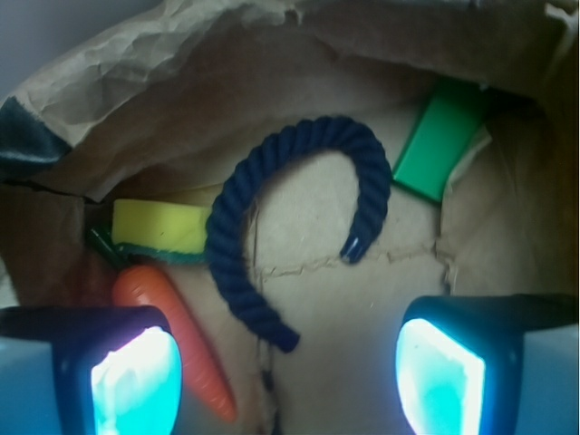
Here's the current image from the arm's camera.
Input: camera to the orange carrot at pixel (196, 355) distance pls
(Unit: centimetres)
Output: About 15.3 centimetres.
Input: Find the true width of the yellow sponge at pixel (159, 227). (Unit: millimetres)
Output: About 28 millimetres.
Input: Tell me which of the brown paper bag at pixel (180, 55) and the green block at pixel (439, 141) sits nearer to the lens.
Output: The brown paper bag.
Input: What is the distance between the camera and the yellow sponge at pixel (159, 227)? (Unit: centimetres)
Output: About 14.6 centimetres.
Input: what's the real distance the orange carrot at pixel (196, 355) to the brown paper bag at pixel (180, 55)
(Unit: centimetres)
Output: About 13.7 centimetres.
